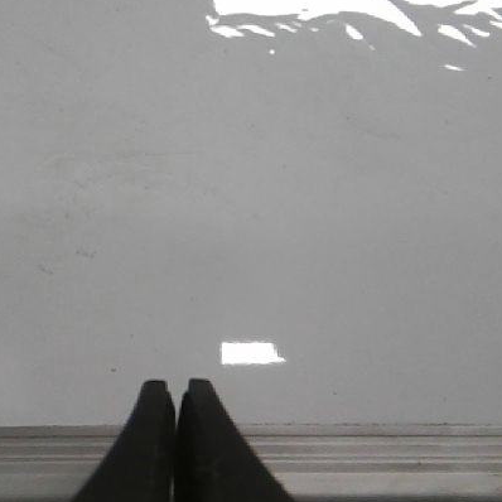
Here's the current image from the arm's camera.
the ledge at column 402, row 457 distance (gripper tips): 0.086 meters
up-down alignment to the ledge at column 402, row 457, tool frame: 0.041 meters down
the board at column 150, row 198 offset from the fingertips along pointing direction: 0.078 meters
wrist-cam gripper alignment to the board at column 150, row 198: 0.006 meters to the left, then 0.022 meters up
